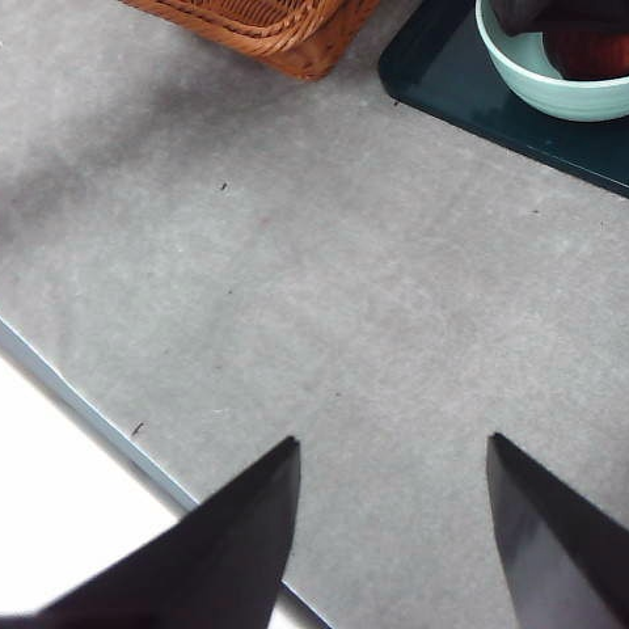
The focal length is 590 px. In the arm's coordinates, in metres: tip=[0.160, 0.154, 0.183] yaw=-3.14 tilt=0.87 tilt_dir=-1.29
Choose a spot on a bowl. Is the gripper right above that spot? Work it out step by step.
Bowl: at (602, 91)
Going straight down, the gripper lands at: (502, 533)
Offset right in the picture: about 0.067 m
Offset up in the picture: about 0.187 m
Picture right, in the arm's axes = (cos(yaw), sin(yaw)) = (cos(-3.14), sin(-3.14)) = (-1.000, -0.002)
Picture up, in the arm's axes = (-sin(yaw), cos(yaw)) = (0.002, -1.000)
Move = offset right * picture right + offset up * picture up = 0.067 * (-1.000, -0.002) + 0.187 * (0.002, -1.000) = (-0.067, -0.187) m
Target = tip + move = (0.160, 0.154) + (-0.067, -0.187) = (0.093, -0.033) m
Length of the move = sqrt((-0.067)^2 + (-0.187)^2) = 0.199 m
Lined up (within 0.02 m)? 0.199 >= 0.02, so no
